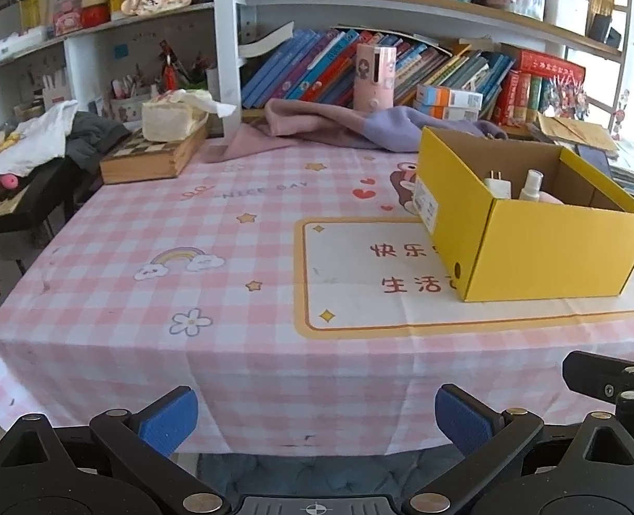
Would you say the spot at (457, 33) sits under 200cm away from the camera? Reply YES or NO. YES
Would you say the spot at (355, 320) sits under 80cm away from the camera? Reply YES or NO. YES
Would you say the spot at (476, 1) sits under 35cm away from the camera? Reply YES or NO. NO
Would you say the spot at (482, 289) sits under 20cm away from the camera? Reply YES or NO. NO
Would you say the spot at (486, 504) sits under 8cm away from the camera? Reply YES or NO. YES
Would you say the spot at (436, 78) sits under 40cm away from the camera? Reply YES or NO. NO
